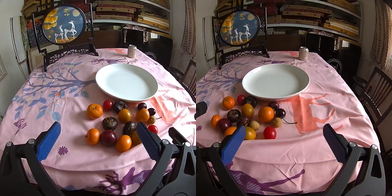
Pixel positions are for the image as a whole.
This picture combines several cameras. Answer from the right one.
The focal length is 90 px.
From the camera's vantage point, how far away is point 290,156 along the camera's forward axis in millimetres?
159

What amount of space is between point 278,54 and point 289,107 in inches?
22.05

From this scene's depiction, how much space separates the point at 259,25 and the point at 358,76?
1614 millimetres

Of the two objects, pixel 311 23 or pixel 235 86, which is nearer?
pixel 235 86

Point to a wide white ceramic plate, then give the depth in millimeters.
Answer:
(275,92), 312 millimeters

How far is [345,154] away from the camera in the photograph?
59 millimetres

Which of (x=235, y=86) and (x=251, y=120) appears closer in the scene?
(x=251, y=120)

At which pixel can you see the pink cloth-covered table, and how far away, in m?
[316,143], 0.187 m

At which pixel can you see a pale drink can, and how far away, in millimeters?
[304, 53], 572 millimeters

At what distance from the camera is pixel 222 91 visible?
301mm

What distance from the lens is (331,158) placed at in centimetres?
15.6

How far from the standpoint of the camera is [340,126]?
0.709ft

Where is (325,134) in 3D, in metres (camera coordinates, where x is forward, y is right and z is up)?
(0.105, 0.040, -0.045)

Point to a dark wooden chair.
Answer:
(381, 96)

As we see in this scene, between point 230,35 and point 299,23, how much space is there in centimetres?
101.0

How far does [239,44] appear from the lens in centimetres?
51.2

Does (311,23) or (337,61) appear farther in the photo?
(337,61)

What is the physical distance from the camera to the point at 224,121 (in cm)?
17.3

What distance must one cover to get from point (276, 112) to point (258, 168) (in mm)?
141

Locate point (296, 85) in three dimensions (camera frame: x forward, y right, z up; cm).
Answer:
(35.0, 0.8, 4.6)

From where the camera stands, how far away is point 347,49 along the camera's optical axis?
1132 mm
